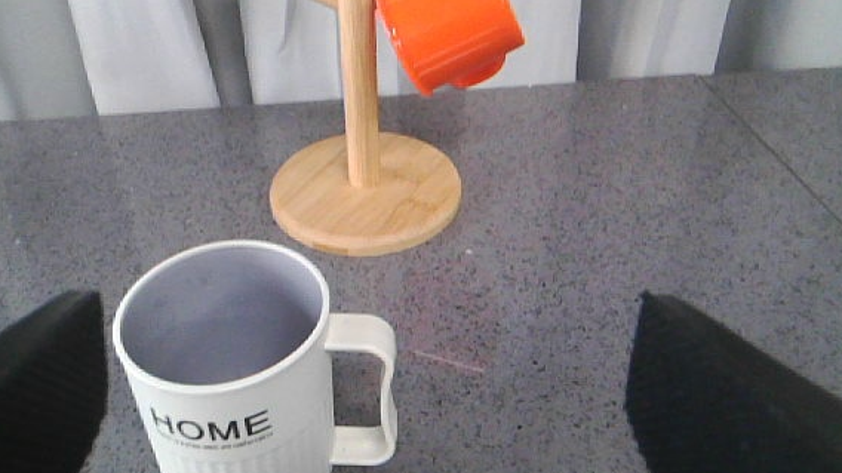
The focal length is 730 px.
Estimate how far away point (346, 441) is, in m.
0.330
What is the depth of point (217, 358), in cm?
35.0
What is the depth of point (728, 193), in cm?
49.4
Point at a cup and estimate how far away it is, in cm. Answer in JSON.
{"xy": [227, 334], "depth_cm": 34.3}
